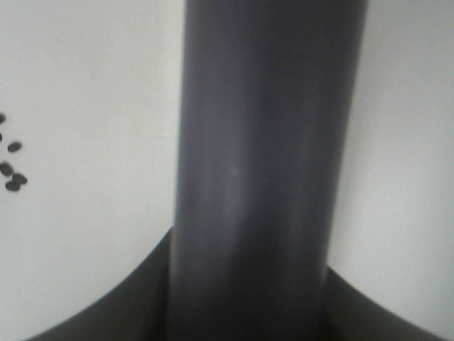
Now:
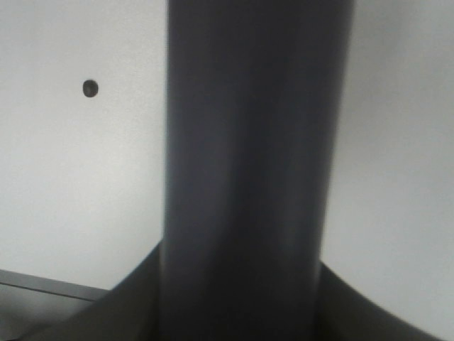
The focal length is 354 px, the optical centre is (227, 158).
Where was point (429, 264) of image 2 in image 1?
out of view
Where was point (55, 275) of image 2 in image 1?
out of view
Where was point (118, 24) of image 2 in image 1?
out of view
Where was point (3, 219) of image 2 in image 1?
out of view
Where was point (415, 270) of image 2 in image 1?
out of view
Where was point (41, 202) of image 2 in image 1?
out of view
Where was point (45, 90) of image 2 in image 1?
out of view
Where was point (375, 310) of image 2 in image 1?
on the gripper
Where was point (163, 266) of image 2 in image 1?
on the gripper
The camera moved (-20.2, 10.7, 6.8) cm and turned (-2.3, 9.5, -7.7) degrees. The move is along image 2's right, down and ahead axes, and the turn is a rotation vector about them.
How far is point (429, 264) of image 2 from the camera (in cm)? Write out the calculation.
In image 1: out of view, so can't triangulate
Depth ≈ 23.0 cm
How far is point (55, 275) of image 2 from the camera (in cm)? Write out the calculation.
In image 1: out of view, so can't triangulate
Depth ≈ 23.1 cm
